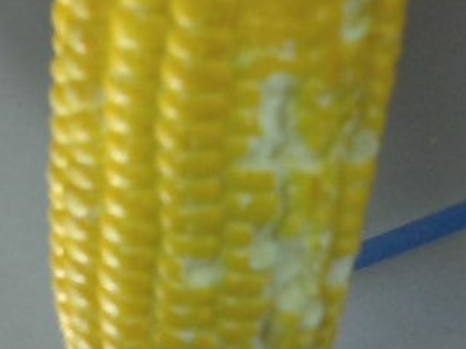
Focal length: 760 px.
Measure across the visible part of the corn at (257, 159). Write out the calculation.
Real size ≈ 6.1 cm
Edges: (51, 148), (374, 166)
Size in pixels = √((374 − 51)² + (166 − 148)²) = 324 px
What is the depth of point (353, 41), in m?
0.129
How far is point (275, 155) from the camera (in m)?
0.133
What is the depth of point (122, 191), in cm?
13.8
